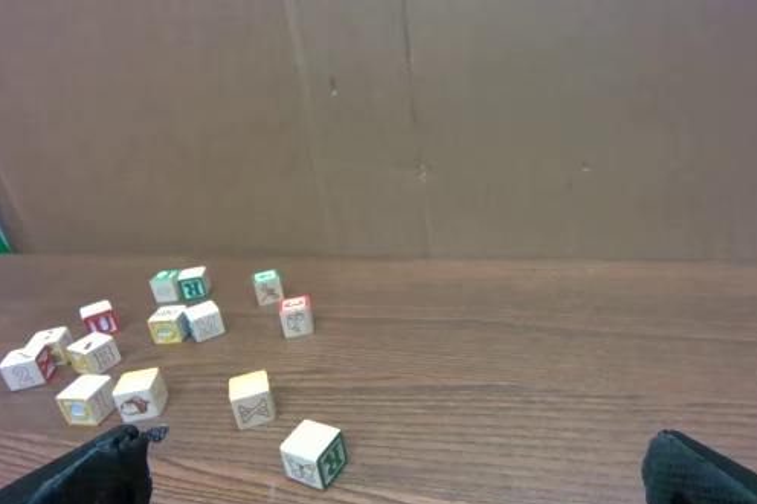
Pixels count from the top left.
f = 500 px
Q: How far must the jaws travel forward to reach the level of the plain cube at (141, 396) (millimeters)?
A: 250 millimeters.
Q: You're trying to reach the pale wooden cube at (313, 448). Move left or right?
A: Left.
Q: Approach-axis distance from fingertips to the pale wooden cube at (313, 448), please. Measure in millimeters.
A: 171 millimeters.
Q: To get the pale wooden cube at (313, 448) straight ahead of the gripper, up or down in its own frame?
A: Down.
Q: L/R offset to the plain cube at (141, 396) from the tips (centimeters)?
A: 22.0 centimeters to the left.
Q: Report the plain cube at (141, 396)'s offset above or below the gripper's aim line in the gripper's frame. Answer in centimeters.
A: 18.7 centimeters down.
